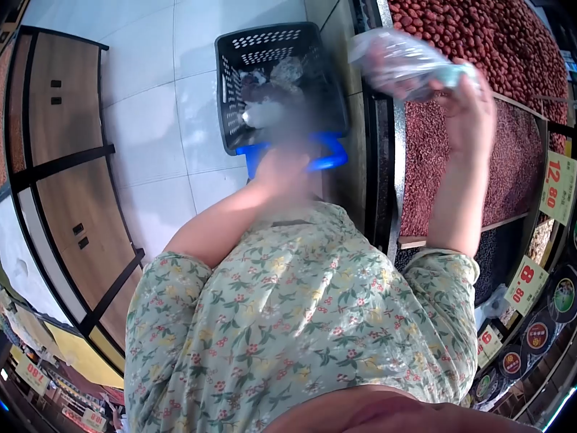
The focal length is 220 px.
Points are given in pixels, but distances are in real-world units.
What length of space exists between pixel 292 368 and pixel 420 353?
123 mm

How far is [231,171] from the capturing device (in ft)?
4.204

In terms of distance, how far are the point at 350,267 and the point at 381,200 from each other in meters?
0.372

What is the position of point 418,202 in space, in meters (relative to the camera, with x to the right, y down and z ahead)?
(0.310, -0.032, 0.465)

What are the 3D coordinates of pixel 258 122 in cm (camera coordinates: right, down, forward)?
(-13.9, -43.3, 95.9)

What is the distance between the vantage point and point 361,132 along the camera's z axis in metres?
0.588

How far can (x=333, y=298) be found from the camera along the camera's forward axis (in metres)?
0.215

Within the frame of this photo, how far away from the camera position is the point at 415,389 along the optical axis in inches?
4.94

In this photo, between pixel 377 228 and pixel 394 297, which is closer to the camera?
pixel 394 297

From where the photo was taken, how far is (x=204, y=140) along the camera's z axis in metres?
1.213

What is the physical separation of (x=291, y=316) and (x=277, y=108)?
3.092 feet

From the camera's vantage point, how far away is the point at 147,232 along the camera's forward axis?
56.05 inches

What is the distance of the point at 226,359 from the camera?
0.492 feet

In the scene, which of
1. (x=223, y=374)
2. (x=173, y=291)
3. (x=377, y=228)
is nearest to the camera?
(x=223, y=374)

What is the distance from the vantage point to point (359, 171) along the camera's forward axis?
655mm

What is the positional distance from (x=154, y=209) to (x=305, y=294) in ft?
4.882

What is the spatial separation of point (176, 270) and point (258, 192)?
21.1 cm

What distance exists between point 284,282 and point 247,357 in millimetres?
94

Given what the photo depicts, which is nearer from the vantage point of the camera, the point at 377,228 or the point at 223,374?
the point at 223,374

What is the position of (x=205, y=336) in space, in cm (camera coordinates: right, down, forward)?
(-7.2, 10.5, 16.5)

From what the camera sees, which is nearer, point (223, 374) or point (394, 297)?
point (223, 374)

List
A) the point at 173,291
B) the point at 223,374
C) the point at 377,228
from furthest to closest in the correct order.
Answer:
the point at 377,228 → the point at 173,291 → the point at 223,374

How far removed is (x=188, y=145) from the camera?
1220mm
